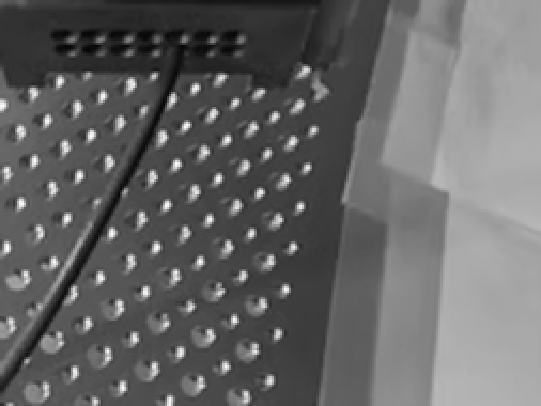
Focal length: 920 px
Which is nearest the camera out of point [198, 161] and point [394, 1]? point [198, 161]
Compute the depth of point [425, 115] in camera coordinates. about 46.5 centimeters
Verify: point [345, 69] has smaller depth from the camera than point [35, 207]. no
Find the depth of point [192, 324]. about 38.4 centimeters
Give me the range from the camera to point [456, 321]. about 43.3 centimeters
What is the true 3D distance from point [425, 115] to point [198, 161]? about 12.4 centimeters
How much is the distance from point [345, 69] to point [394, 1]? about 5.3 centimeters
